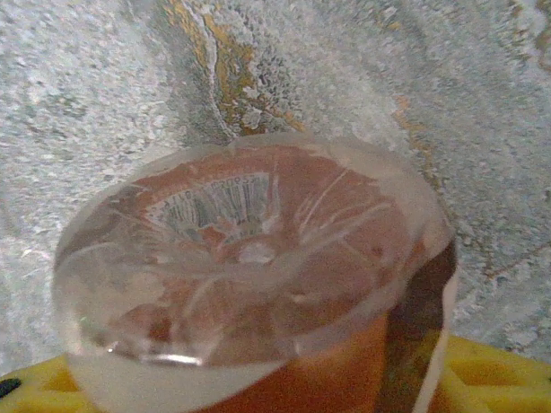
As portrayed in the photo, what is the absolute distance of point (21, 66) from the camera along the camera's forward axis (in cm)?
8.8

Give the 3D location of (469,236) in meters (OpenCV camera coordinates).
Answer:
(0.066, 0.010, 0.117)

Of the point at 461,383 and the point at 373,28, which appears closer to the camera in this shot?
the point at 461,383

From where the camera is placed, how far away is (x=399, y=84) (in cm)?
9.9

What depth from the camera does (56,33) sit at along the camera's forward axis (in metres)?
0.086

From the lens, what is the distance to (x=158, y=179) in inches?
3.81

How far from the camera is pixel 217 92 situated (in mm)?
95

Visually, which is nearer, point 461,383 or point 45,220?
point 461,383

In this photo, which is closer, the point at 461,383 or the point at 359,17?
the point at 461,383

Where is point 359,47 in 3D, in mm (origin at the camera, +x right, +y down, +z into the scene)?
(23, -43, 95)

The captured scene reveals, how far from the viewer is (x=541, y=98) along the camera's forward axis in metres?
0.105

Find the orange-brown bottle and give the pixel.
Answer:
[261,289]

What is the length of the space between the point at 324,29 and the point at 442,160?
0.053m

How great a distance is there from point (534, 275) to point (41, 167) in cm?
16.5

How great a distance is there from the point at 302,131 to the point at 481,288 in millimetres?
87

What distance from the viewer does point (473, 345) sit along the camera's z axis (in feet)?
0.246

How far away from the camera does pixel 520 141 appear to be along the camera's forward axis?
10.8cm

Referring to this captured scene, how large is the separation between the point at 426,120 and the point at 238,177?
0.058 meters
